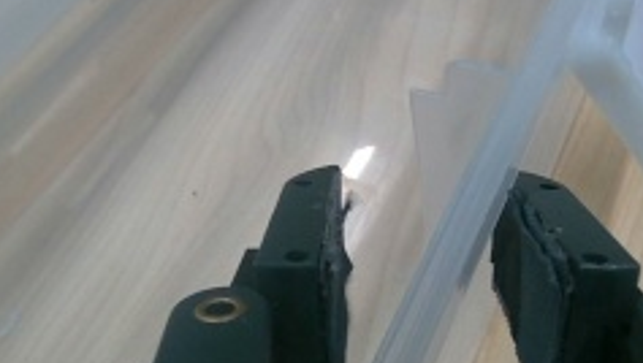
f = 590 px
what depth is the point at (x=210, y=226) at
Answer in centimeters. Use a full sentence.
Seen from the camera, the point at (x=210, y=226) lies at a depth of 21.3 cm.
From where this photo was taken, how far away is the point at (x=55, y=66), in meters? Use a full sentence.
The z-distance from the camera to the point at (x=55, y=66) is 0.284 m.
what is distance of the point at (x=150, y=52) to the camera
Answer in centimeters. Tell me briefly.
The depth of the point at (x=150, y=52) is 27.8 cm.
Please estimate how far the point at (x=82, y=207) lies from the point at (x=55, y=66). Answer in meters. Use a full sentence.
The direct distance between the point at (x=82, y=207) and the point at (x=55, y=66) works out to 0.088 m.
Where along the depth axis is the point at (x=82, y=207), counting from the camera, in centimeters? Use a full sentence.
The distance from the camera to the point at (x=82, y=207) is 23.0 cm.
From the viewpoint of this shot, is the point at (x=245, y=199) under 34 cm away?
yes
